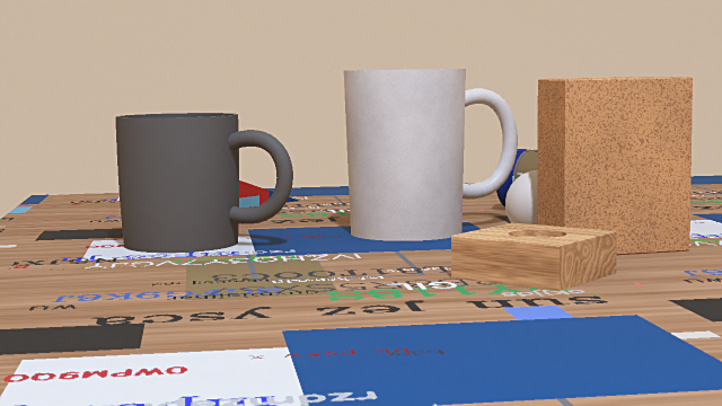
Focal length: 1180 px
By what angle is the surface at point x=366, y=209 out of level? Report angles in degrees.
88
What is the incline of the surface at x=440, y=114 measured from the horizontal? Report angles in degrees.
88
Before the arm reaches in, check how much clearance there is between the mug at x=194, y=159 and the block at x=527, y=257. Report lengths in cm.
13.4
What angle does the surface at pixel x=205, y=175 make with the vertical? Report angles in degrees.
1
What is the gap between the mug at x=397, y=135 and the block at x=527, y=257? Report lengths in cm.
9.6
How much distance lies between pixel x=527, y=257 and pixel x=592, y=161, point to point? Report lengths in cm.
10.8
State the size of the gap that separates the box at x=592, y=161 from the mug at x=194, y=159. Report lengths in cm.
14.4
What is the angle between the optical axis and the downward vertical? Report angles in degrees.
83
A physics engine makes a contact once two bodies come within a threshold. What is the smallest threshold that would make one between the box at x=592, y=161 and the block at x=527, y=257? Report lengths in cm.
2.7
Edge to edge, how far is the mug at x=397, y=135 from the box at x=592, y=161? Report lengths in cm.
6.6
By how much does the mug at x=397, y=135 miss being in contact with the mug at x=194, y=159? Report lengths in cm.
5.3
